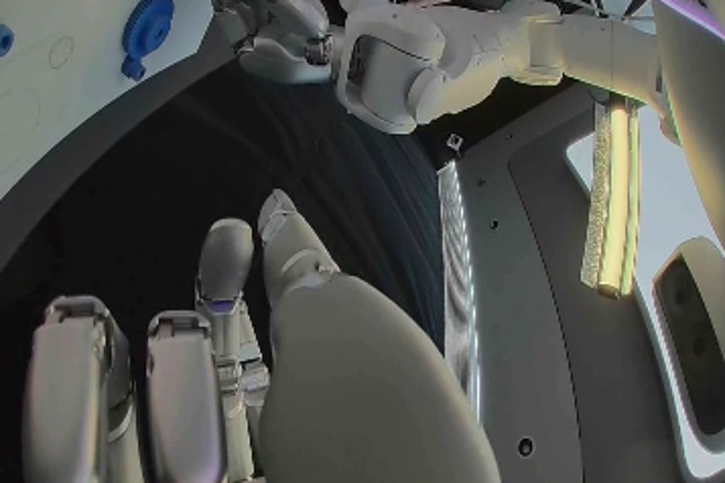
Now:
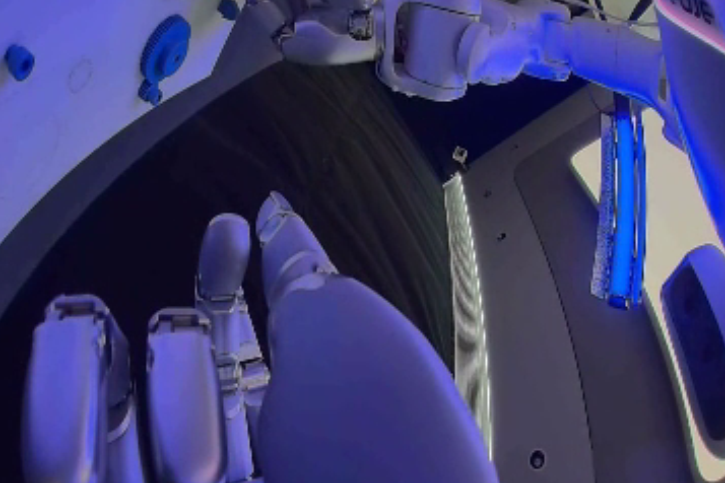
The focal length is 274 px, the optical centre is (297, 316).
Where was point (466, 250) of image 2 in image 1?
[458, 234]
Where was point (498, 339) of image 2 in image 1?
[489, 327]
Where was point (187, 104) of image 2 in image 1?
[173, 81]
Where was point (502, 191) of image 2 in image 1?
[496, 180]
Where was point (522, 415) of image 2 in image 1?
[512, 402]
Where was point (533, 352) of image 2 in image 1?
[523, 340]
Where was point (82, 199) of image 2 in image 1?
[66, 176]
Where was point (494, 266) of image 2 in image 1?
[486, 255]
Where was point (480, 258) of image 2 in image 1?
[472, 247]
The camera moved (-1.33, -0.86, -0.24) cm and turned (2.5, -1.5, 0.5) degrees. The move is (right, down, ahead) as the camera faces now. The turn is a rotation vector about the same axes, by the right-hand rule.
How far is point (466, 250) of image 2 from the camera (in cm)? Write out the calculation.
In image 1: (458, 234)
Lens distortion: too large to triangulate
Depth ≈ 212.5 cm
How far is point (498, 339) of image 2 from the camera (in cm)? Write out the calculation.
In image 1: (489, 327)
Lens distortion: too large to triangulate
Depth ≈ 148.8 cm
